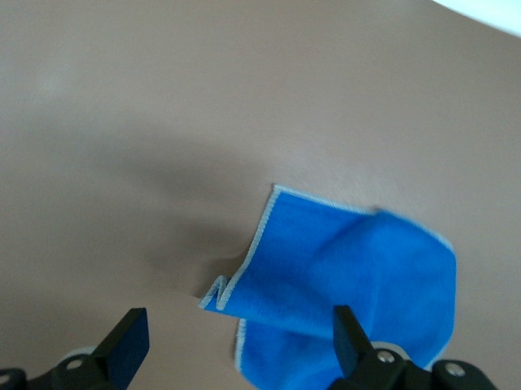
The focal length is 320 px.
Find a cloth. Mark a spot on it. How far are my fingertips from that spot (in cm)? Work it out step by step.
Where the fingertips would meet: pixel (241, 310), depth ≈ 16.4 cm
Cloth: pixel (350, 284), depth ≈ 27.0 cm
Ahead = object depth - fingertip depth = 27.0 - 16.4 = 10.6 cm
Right of the fingertips ≈ 8.6 cm
Down from the fingertips ≈ 1.6 cm
Straight-line distance = sqrt(ahead^2 + right^2 + down^2) = sqrt(10.6^2 + 8.6^2 + 1.6^2) = 13.7 cm
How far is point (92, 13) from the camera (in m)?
0.271
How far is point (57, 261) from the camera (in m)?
0.280
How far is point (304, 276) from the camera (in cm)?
27.0
